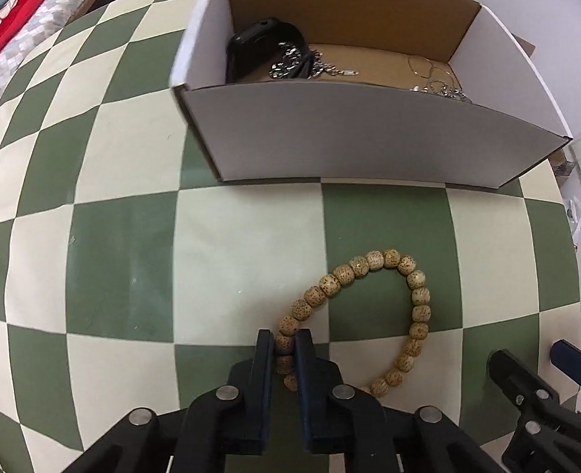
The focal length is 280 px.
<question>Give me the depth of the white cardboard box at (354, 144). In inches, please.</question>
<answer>roughly 4.5 in</answer>
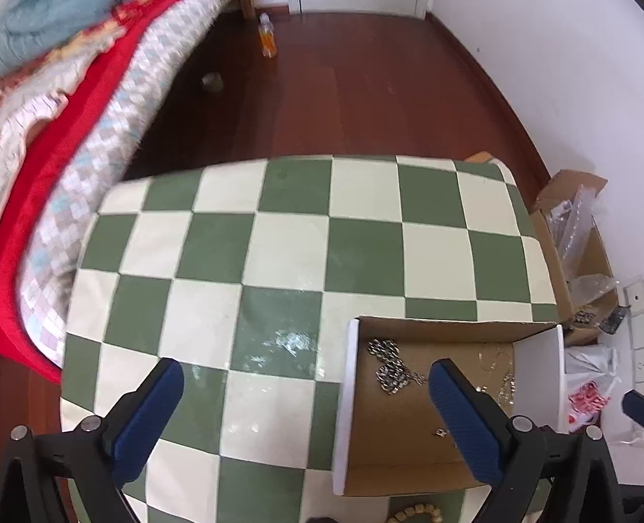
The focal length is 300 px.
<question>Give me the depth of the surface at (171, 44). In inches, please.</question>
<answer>roughly 20.8 in</answer>
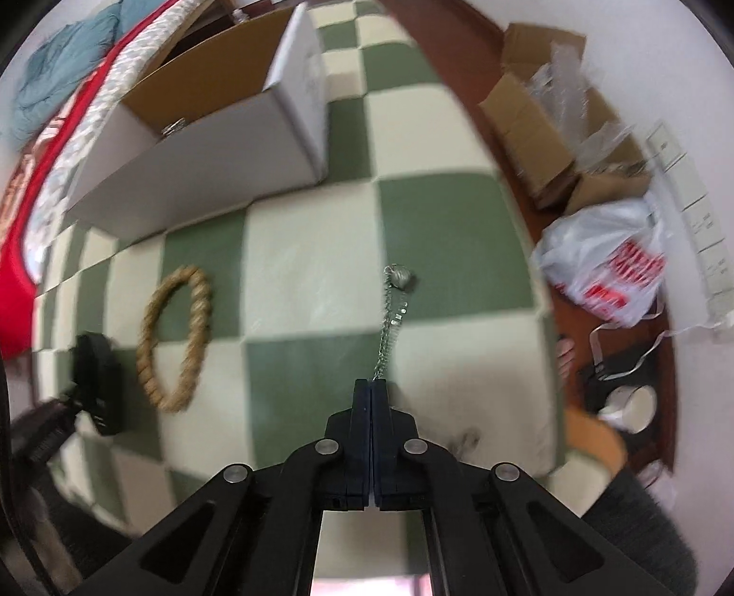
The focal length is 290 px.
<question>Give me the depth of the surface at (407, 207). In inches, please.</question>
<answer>roughly 5.6 in</answer>
